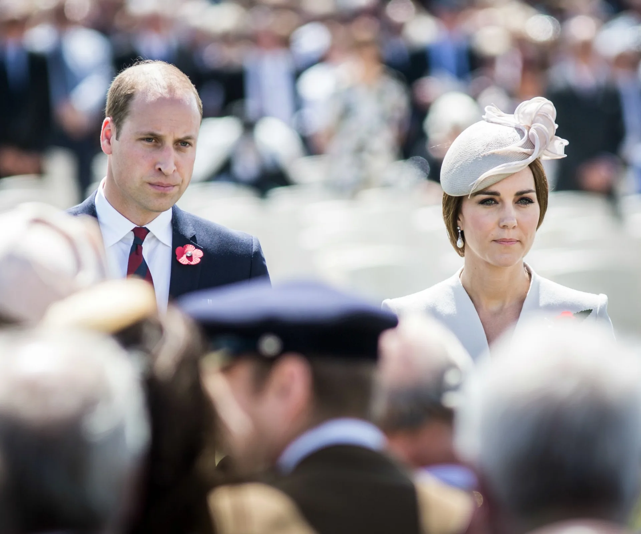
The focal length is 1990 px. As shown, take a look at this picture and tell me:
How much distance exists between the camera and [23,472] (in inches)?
130

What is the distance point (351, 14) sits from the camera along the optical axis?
21844mm

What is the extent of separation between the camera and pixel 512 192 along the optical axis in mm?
7578

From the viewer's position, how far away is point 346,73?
18234mm

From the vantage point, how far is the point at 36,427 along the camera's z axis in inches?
130

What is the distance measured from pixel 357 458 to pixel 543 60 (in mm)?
15330

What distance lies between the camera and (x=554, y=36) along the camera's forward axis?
68.9 feet

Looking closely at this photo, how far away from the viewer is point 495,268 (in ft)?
25.4

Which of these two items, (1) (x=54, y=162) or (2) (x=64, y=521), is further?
(1) (x=54, y=162)

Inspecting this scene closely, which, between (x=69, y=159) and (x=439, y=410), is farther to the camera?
(x=69, y=159)

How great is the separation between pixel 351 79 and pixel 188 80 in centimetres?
1036

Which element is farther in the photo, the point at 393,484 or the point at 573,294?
the point at 573,294

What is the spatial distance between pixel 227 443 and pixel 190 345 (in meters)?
0.26

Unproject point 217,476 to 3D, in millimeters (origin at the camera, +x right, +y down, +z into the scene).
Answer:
(-218, 444, 4211)

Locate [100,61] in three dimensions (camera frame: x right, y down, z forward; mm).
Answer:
(-1980, -1850, 17922)

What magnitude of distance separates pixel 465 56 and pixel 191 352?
17843 mm

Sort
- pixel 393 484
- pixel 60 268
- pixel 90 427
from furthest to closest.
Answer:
pixel 60 268, pixel 393 484, pixel 90 427

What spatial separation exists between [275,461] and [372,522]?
39cm

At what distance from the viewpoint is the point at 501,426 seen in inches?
139

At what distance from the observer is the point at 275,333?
4.30m

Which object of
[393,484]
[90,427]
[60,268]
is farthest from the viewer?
[60,268]

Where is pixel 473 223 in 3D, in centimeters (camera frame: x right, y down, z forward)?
(59, -17, 766)

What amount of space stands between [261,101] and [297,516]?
1611cm
